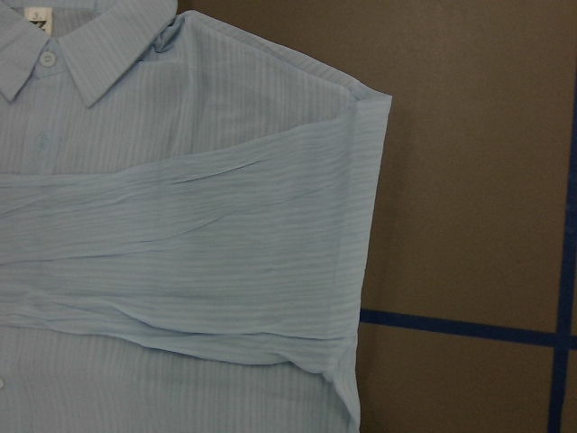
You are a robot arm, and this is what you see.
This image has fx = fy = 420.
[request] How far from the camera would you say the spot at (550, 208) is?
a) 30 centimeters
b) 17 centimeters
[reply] a
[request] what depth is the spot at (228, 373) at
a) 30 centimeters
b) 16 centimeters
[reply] a
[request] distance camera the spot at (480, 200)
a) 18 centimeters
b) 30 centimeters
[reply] b
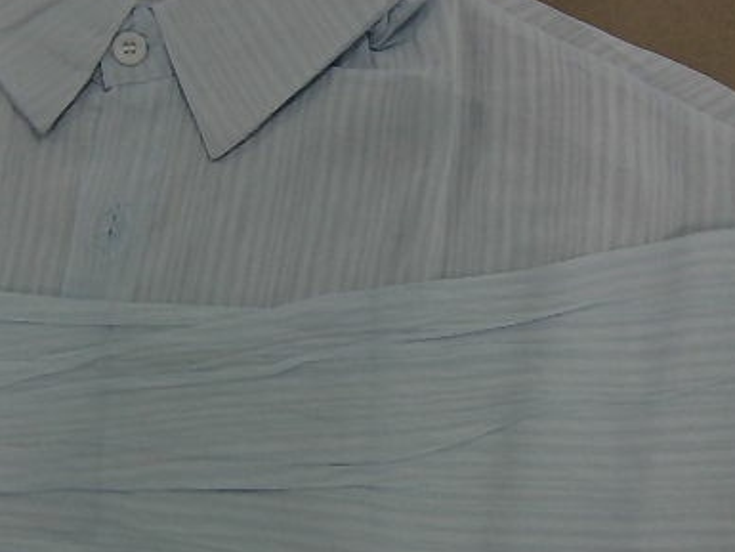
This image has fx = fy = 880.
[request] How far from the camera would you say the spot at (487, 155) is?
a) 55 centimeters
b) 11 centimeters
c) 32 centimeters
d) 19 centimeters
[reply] c
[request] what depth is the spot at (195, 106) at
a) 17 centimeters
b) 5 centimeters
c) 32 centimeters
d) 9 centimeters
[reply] c
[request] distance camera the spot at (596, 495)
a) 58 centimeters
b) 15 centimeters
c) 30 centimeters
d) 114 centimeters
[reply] c
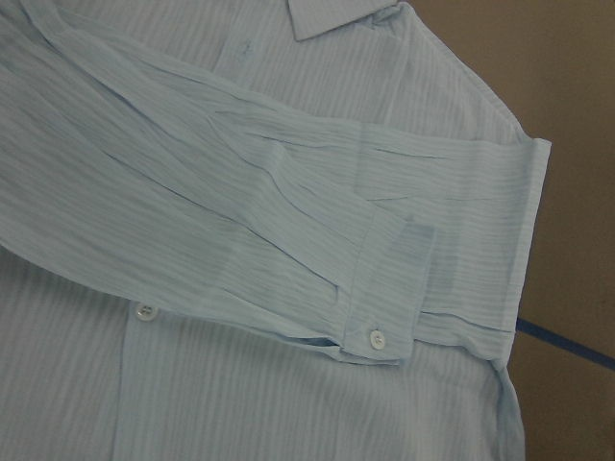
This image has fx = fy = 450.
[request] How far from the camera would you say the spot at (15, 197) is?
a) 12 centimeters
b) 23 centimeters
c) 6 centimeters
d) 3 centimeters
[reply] b
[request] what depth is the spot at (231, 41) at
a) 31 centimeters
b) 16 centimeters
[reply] a
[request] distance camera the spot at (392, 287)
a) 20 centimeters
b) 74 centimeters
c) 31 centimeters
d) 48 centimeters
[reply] c
